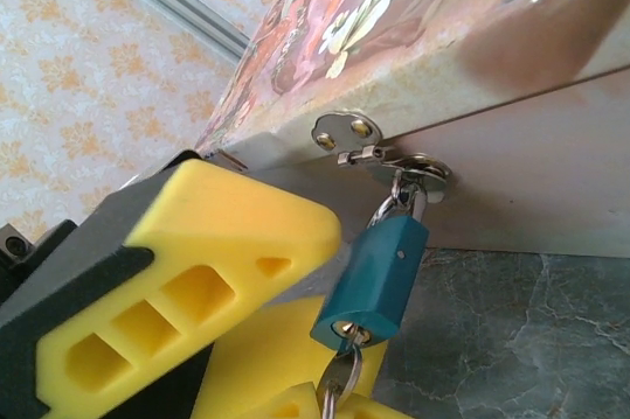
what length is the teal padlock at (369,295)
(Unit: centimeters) Best guess, 2.6 centimeters.
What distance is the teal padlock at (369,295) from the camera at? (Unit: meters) It's roughly 0.087 meters from the lens.
